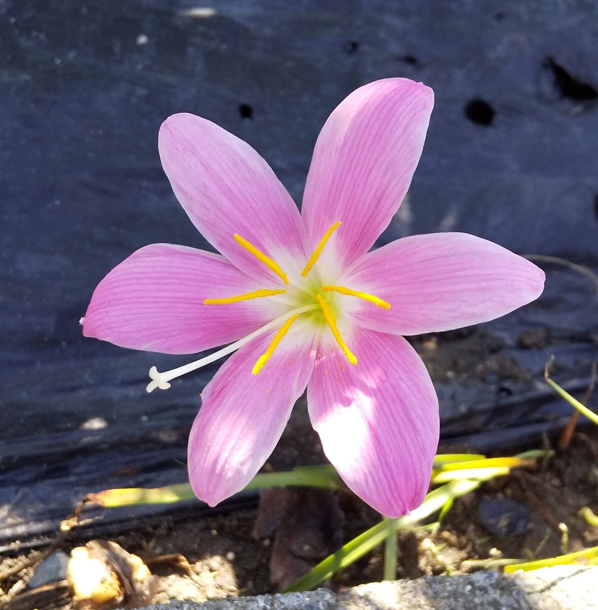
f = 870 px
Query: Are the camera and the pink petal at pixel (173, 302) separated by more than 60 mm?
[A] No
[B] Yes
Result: [B] Yes
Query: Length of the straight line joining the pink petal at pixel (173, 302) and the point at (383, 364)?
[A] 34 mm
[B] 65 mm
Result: [A] 34 mm
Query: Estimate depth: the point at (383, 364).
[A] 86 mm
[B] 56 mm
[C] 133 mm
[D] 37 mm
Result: [C] 133 mm
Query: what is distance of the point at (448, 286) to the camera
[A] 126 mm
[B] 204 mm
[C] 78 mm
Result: [A] 126 mm
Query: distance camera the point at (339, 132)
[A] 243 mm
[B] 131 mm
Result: [B] 131 mm
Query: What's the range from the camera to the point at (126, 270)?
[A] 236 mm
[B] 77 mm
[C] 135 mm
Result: [C] 135 mm
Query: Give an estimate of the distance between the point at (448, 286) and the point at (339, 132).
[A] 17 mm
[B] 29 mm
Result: [B] 29 mm
